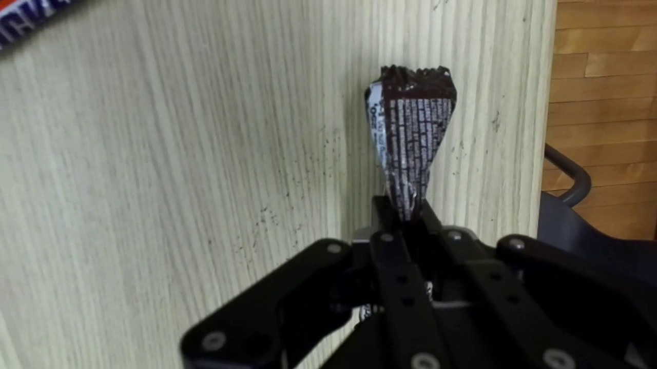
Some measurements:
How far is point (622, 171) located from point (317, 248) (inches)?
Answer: 48.6 inches
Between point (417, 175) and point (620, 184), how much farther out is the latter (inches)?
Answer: 36.1 inches
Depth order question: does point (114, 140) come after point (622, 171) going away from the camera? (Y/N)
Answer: N
